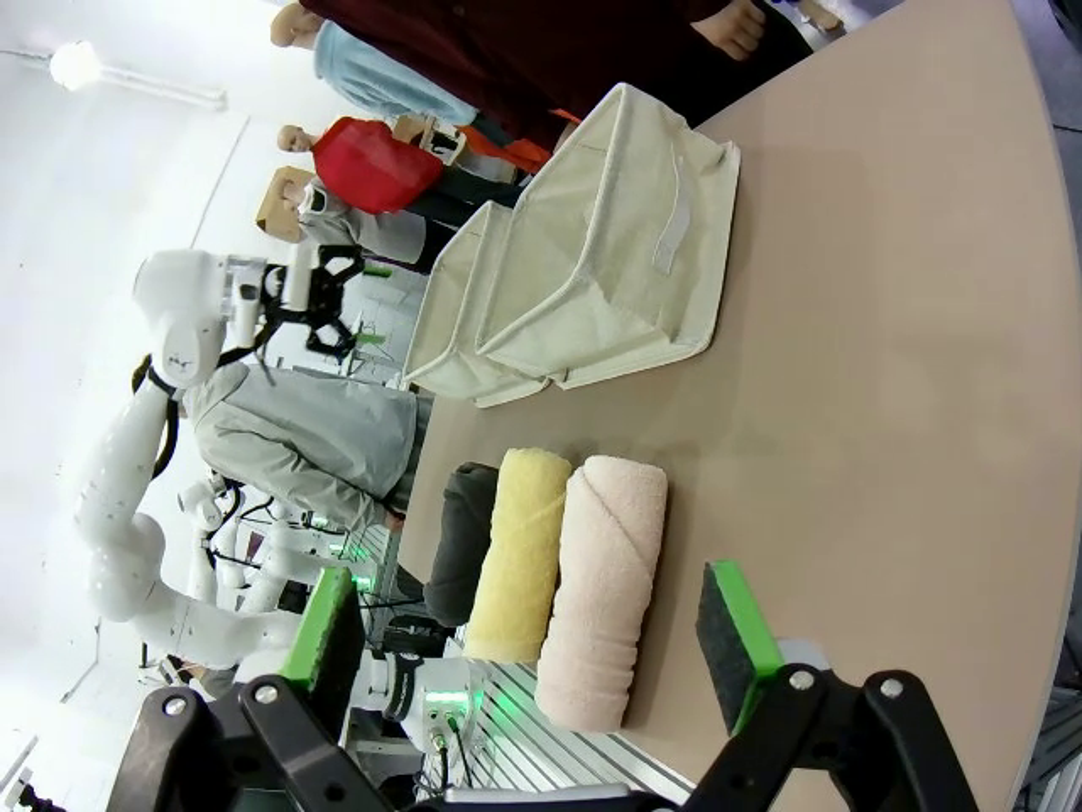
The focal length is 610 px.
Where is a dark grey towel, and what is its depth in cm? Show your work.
Position in the image: (470, 486)
Opposite edges: (445, 624), (478, 463)
Size in pixels = √((478 − 445)² + (624 − 463)²) = 164 px
True size ≈ 20.8 cm
Distance from the camera = focal length × true size ÷ size in pixels = 610 × 20.8 ÷ 164 = 77.4 cm
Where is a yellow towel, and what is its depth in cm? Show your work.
Position in the image: (513, 604)
Opposite edges: (500, 659), (543, 451)
Size in pixels = √((543 − 500)² + (659 − 451)²) = 212 px
True size ≈ 21.3 cm
Distance from the camera = focal length × true size ÷ size in pixels = 610 × 21.3 ÷ 212 = 61.3 cm
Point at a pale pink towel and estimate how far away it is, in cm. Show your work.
Position in the image: (614, 511)
Opposite edges: (559, 588), (647, 602)
Size in pixels = √((647 − 559)² + (602 − 588)²) = 89 px
True size ≈ 7.0 cm
Distance from the camera = focal length × true size ÷ size in pixels = 610 × 7.0 ÷ 89 = 48.0 cm
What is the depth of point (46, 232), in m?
3.547
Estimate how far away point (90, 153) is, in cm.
373.9
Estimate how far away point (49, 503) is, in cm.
346.5
